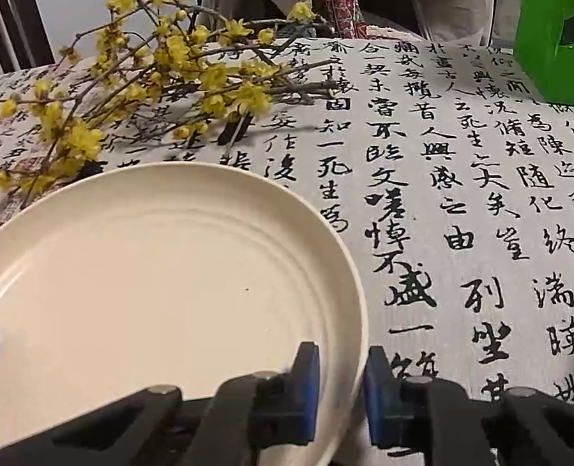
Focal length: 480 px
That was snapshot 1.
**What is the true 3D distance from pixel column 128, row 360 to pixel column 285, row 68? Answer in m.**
Approx. 0.239 m.

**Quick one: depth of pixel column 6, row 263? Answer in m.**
Approx. 0.209 m.

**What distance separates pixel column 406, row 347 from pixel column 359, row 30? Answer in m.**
Approx. 0.642 m.

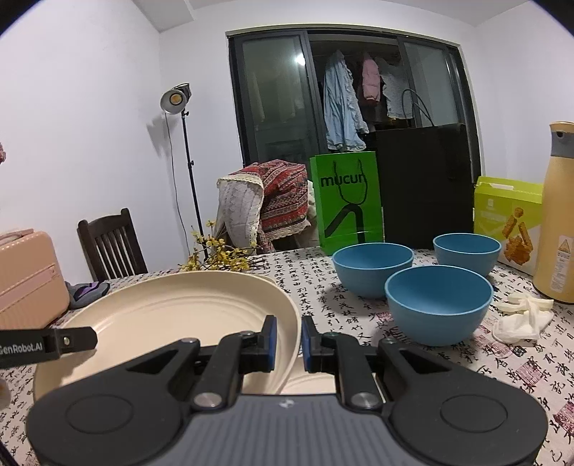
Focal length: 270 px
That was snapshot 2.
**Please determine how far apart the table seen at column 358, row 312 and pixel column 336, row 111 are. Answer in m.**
Approx. 2.779 m.

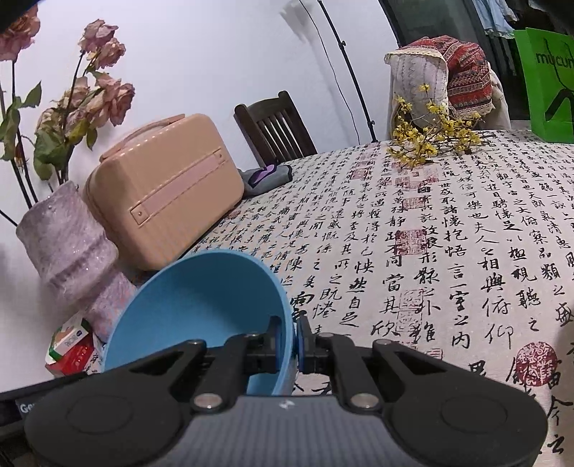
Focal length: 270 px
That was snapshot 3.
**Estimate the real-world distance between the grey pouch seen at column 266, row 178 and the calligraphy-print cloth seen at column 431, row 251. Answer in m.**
Approx. 0.499 m.

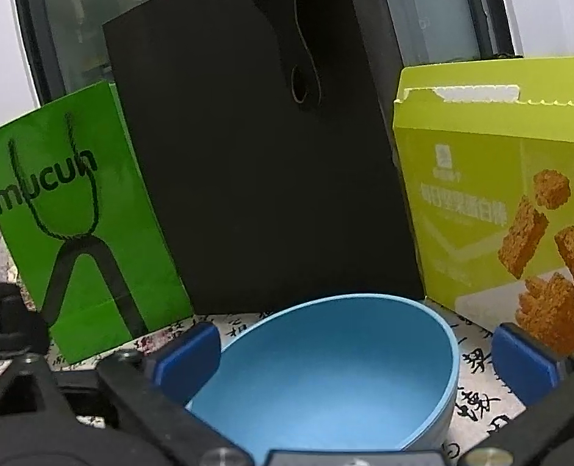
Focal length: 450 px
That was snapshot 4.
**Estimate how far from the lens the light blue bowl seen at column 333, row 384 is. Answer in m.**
Approx. 0.305 m.

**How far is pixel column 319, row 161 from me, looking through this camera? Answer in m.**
Approx. 0.380 m.

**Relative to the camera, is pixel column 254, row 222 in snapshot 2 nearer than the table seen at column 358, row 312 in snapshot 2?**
No.

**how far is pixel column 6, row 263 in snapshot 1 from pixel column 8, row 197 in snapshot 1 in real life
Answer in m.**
Approx. 0.113 m.

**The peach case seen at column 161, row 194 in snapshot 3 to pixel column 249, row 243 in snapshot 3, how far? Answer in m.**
Approx. 0.195 m.

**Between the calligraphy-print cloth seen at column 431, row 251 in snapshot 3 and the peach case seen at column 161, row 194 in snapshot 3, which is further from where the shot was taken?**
The peach case.

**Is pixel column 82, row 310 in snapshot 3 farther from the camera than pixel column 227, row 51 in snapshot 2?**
No.

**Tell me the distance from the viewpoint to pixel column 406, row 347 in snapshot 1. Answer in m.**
Approx. 0.189 m.

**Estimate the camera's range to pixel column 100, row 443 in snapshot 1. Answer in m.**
Approx. 0.075 m.

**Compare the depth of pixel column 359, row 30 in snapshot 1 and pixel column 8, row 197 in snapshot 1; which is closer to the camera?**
Pixel column 8, row 197 in snapshot 1.

